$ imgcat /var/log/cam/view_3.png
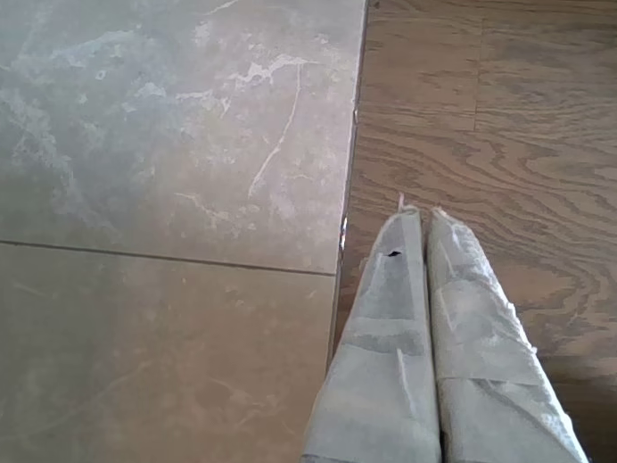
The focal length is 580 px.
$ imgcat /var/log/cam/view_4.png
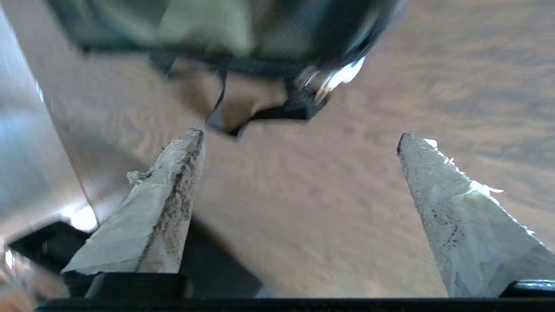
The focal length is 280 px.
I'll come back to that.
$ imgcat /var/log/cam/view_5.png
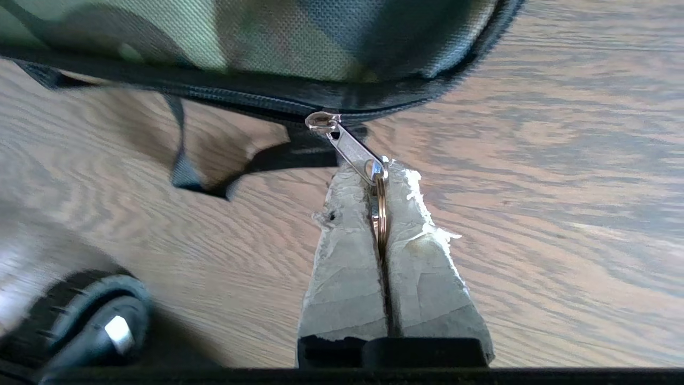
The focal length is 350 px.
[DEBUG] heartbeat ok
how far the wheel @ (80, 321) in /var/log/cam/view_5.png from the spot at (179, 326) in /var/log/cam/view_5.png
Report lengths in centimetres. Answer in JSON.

{"answer_cm": 13.7}

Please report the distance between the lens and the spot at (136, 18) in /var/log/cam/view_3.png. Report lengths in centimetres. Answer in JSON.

{"answer_cm": 67.0}

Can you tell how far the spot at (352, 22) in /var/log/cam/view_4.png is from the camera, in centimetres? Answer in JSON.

{"answer_cm": 16.7}

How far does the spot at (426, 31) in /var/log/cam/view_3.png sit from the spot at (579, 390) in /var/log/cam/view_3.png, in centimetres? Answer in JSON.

{"answer_cm": 42.3}

